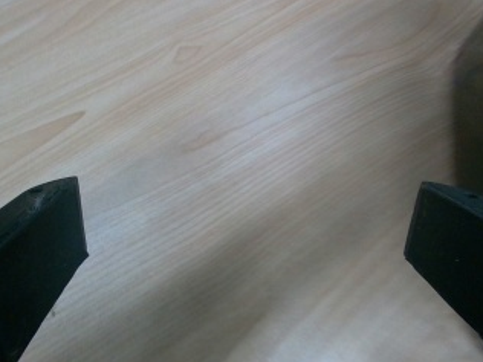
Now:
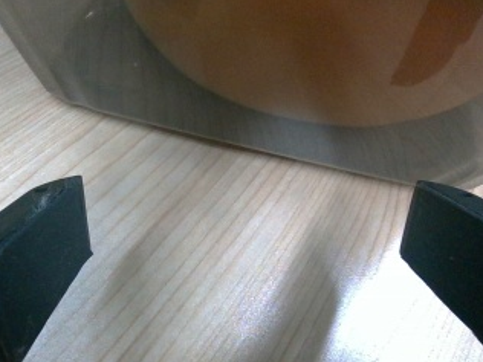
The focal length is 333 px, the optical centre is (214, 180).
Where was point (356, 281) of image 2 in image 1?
out of view
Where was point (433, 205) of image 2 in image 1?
on the gripper
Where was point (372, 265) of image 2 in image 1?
out of view
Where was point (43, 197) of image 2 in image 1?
on the gripper
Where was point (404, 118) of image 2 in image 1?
out of view
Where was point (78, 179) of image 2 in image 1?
on the gripper
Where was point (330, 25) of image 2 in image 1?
out of view
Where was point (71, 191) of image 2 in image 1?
on the gripper
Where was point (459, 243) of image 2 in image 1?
on the gripper
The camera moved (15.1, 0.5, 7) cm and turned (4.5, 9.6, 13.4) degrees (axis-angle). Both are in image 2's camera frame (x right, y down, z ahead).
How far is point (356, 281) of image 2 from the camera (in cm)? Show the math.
In image 1: out of view, so can't triangulate
Estimated depth ≈ 11.8 cm
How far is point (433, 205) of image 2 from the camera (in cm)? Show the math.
In image 1: it moves with the camera, so can't triangulate
Estimated depth ≈ 7.8 cm
